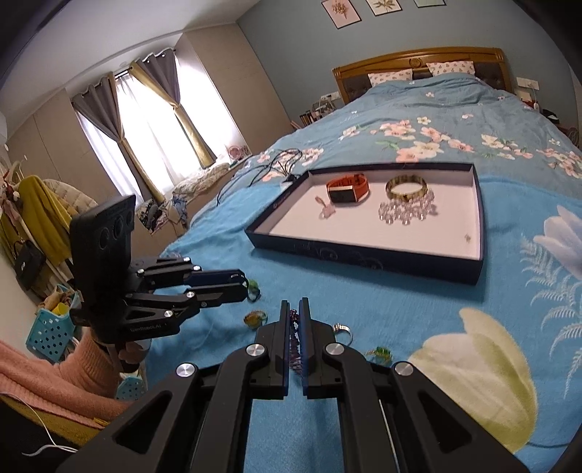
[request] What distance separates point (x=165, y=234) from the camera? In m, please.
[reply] about 1.903 m
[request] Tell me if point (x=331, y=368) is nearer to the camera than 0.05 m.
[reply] no
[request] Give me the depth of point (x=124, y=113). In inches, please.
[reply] about 60.7 in
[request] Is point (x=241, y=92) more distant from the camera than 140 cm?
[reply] yes
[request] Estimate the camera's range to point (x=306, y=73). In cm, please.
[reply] about 200.3 cm
